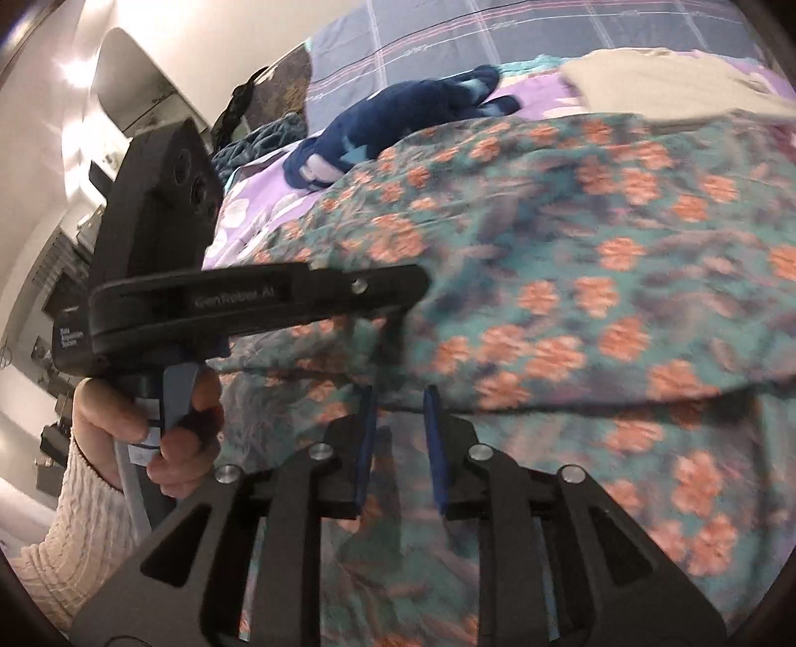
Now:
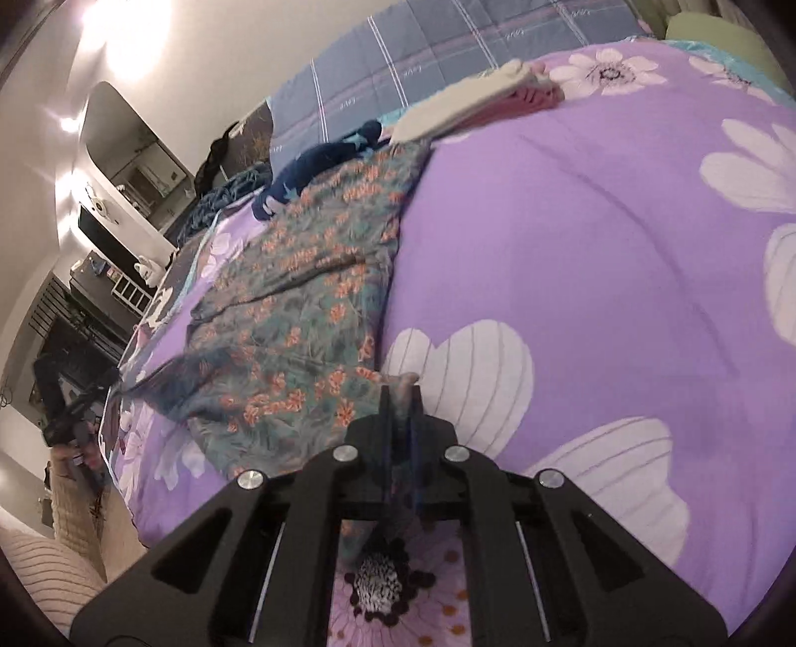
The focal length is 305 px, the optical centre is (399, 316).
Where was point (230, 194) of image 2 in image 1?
[252, 150]
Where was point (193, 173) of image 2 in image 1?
[211, 124]
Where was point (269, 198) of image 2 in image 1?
[314, 158]
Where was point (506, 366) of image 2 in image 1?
out of view
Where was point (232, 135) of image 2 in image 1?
[258, 81]
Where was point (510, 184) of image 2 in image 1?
out of view
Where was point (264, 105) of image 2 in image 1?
[301, 47]
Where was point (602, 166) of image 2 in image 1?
out of view
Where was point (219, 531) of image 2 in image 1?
on the gripper
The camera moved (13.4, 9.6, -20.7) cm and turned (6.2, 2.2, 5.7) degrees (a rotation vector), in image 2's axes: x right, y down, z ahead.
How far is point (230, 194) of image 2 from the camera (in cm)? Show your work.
Same point in image 1: (252, 150)
Lens distortion: too large to triangulate
Depth: about 118.3 cm
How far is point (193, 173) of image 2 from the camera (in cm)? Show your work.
Same point in image 1: (211, 124)
Lens distortion: too large to triangulate
Depth: about 165.2 cm
